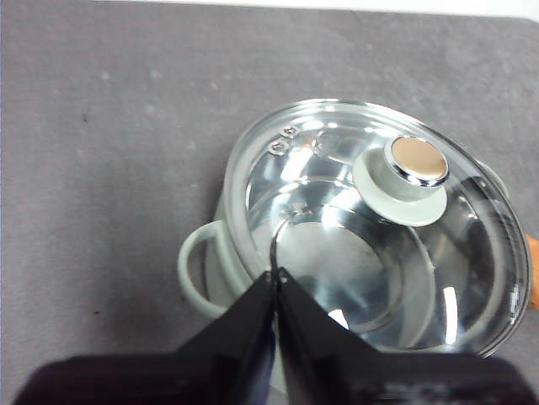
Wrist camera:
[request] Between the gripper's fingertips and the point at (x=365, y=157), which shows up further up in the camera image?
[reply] The point at (x=365, y=157) is further up in the camera image.
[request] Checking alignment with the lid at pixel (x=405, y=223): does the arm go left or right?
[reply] From what I can see, right.
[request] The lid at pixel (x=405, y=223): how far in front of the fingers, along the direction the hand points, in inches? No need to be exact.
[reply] Approximately 5 in.
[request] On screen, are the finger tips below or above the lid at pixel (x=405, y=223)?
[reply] The finger tips appear below the lid at pixel (x=405, y=223) in the photo.
